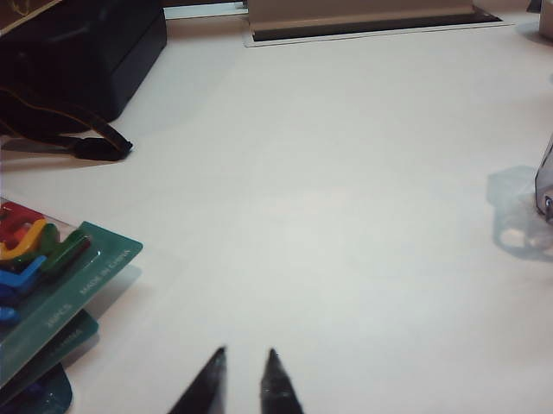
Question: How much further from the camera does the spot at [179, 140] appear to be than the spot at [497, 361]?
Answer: about 6.6 in

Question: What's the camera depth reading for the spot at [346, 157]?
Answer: about 13.2 in

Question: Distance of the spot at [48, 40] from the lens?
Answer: about 12.7 in

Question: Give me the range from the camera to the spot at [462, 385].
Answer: about 7.5 in

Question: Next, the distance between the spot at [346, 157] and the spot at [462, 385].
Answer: about 7.8 in

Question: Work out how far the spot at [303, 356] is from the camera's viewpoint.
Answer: about 8.0 in

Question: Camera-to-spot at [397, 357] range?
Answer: about 8.0 in

